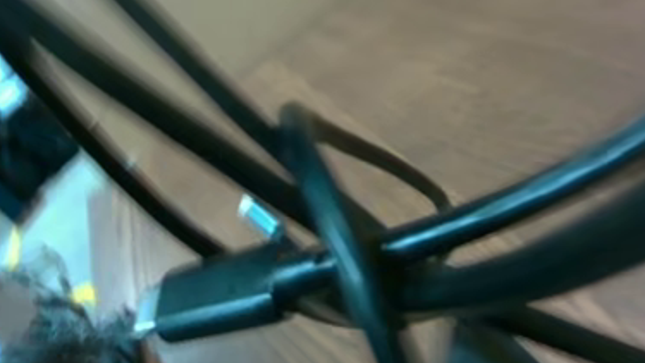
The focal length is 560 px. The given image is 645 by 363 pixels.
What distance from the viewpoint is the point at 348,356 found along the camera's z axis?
0.490 metres

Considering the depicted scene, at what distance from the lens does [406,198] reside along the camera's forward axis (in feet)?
1.934

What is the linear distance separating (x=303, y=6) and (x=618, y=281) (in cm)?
76.3

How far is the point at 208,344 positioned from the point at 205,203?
0.244m

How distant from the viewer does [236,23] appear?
989mm

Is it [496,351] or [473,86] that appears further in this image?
[473,86]

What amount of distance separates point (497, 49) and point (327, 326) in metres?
0.402

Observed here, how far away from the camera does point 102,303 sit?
0.724 metres

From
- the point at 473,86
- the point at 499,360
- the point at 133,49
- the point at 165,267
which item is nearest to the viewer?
the point at 499,360

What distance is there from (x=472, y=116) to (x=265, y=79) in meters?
0.437

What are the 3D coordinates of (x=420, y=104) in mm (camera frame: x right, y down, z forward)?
(119, -97, 697)

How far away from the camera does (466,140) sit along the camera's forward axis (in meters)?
0.609

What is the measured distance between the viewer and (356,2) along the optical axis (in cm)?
100.8

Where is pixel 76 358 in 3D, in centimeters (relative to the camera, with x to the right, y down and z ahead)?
(-3.6, 2.6, 8.0)

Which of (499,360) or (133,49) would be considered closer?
(499,360)

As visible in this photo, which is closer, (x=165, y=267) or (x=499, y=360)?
(x=499, y=360)

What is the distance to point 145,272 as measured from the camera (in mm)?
726

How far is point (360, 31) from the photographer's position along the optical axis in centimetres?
92.3

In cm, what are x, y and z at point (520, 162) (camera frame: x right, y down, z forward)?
(18.7, -1.9, 55.1)

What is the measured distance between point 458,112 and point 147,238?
45.5 centimetres

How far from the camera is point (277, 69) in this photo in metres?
0.977

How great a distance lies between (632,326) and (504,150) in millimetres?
214

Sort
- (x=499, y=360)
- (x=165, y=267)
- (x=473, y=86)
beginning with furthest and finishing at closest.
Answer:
(x=165, y=267) → (x=473, y=86) → (x=499, y=360)
